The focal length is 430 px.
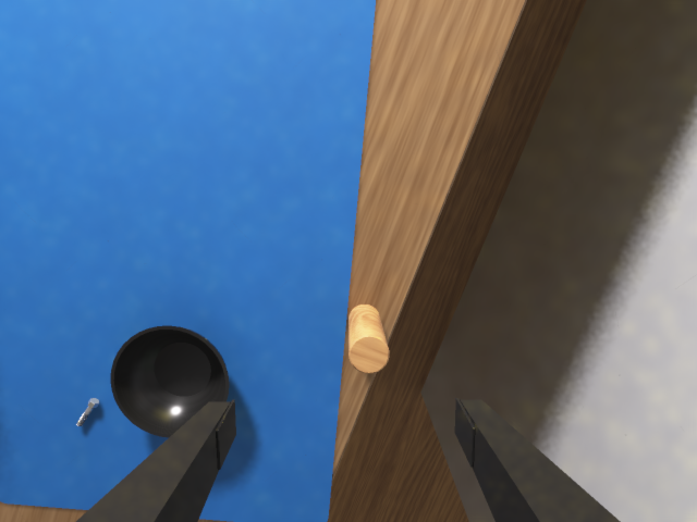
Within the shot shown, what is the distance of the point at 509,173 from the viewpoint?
49.51 inches

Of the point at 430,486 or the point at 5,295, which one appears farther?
the point at 430,486

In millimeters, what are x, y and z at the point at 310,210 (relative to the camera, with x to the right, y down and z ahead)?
(-32, -43, 372)

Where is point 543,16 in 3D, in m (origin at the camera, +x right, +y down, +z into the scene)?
(0.539, -0.674, 1.196)

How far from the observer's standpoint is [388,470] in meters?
1.393

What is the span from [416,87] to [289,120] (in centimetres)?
10.9

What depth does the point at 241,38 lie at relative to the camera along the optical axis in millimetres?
352

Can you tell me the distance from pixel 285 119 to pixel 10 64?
22.8cm

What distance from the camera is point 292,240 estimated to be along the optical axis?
0.376m

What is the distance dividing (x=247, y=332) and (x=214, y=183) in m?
0.133

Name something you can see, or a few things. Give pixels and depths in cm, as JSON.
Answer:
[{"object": "bolt", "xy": [90, 406], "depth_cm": 38.9}, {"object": "bowl", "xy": [167, 377], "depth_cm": 38.9}, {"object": "cylinder", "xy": [367, 339], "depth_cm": 29.8}]

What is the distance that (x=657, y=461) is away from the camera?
483mm

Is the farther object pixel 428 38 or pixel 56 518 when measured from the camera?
pixel 56 518

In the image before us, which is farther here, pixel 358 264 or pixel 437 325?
pixel 437 325

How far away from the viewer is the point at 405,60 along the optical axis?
1.166 ft

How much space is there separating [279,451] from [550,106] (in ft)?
3.754

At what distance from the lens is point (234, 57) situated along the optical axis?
354 millimetres

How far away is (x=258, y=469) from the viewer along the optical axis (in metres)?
0.407
